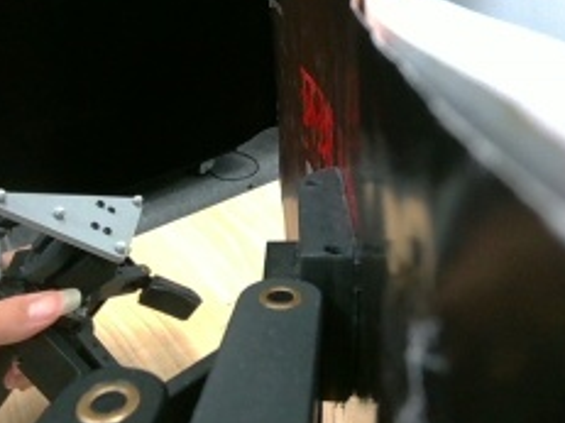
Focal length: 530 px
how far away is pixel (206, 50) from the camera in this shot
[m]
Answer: Approx. 1.613 meters
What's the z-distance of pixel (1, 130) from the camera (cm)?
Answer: Approx. 140.0 centimeters
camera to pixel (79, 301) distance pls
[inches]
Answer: Approx. 12.4 inches
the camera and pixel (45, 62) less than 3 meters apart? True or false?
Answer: True
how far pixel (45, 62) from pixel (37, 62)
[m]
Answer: Approx. 0.018 meters
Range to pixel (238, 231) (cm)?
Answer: Approx. 55.2 centimeters
